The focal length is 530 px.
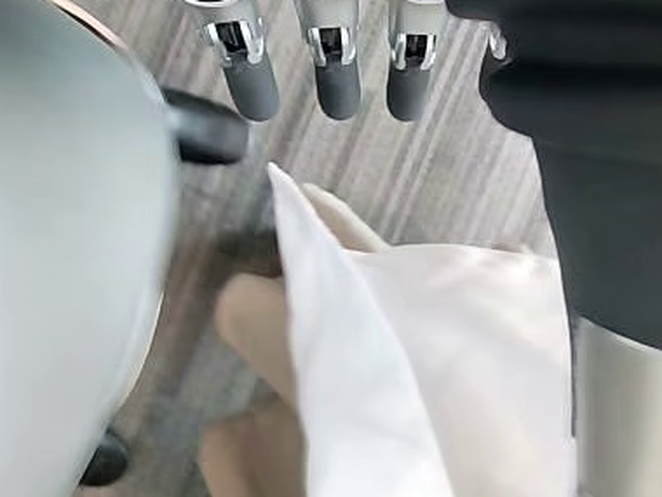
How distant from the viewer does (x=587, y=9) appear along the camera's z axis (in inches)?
2.05

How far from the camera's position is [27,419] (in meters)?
0.15

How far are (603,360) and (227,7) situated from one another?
12.3 centimetres

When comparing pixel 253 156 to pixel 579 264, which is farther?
pixel 253 156

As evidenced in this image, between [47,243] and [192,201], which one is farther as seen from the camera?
[192,201]

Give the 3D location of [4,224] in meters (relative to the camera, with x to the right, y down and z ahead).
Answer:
(-0.082, -0.007, 0.142)

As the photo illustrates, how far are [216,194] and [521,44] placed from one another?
531 millimetres

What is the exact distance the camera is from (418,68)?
171 mm

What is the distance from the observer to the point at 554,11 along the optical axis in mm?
55

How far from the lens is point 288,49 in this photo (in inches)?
22.39

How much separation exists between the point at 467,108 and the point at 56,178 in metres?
0.53

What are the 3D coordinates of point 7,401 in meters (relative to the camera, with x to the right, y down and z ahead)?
(-0.081, 0.038, 0.145)

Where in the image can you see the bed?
(246, 475)

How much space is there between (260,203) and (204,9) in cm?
44.6

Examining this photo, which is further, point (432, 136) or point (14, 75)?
point (432, 136)

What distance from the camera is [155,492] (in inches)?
23.86

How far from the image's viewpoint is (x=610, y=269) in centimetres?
6.6

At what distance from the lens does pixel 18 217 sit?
0.15m
